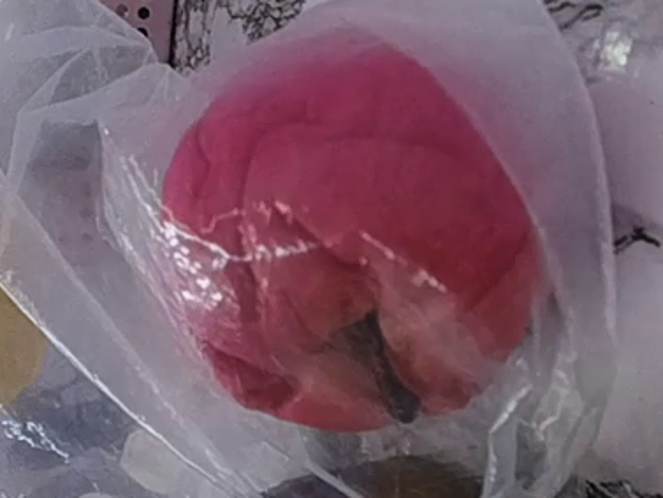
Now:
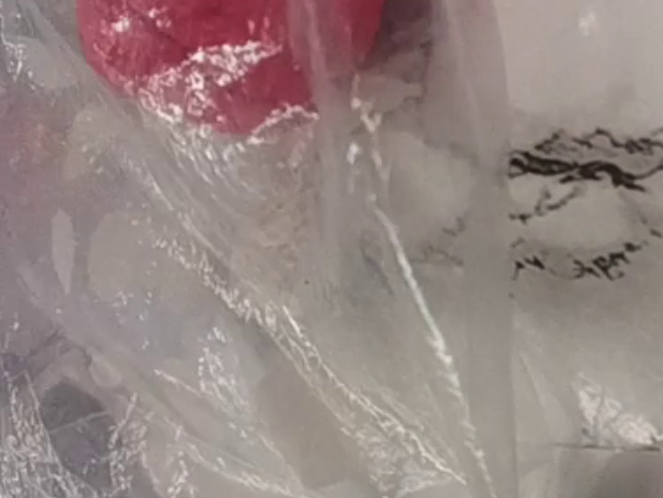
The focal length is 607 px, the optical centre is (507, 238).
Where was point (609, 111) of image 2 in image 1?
out of view
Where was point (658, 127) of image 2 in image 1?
out of view
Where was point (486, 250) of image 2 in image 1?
out of view
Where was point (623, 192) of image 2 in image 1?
out of view
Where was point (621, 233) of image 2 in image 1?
out of view
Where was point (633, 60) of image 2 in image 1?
out of view
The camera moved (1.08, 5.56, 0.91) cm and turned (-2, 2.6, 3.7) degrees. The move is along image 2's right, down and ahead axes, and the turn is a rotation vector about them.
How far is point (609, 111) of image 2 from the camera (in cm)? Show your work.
Match in image 1: out of view, so can't triangulate
Depth: about 8.8 cm
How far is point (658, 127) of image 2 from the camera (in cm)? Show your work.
Match in image 1: out of view, so can't triangulate
Depth: about 8.3 cm
